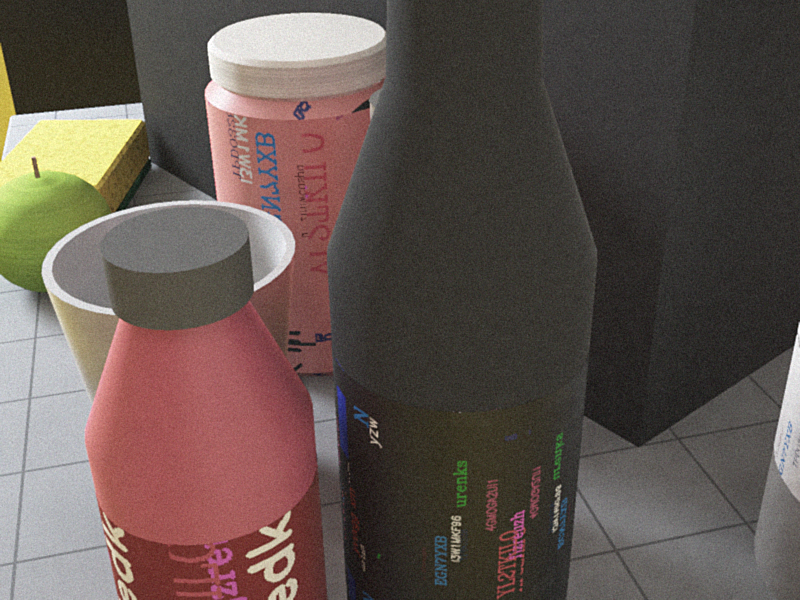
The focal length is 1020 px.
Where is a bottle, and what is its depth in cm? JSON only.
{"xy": [200, 423], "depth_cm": 20.8}
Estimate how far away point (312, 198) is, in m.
0.381
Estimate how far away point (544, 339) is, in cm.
21.0
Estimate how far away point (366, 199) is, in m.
0.208
